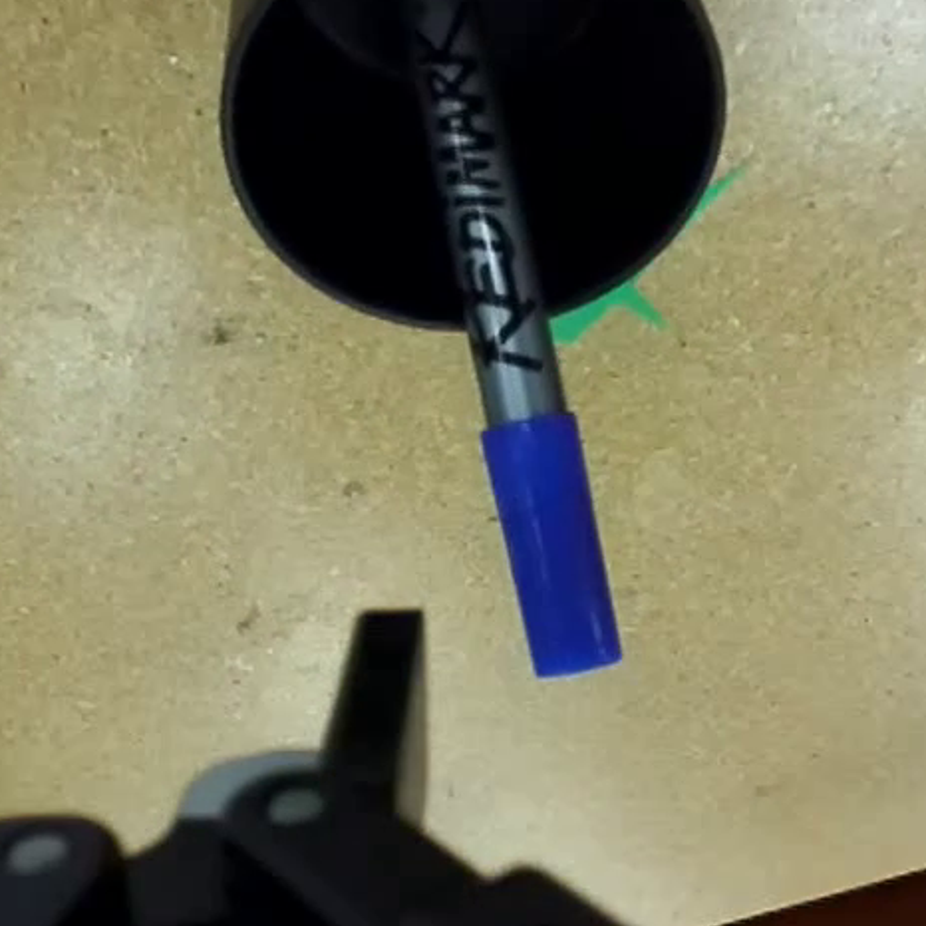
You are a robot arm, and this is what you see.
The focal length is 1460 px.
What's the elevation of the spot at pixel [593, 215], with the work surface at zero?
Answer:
Approx. 0.089 meters.
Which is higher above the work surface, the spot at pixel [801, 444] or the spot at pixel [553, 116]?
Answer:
The spot at pixel [553, 116].
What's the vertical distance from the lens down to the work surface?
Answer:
Approx. 0.303 meters.
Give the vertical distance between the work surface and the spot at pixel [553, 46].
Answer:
Approx. 0.042 meters.
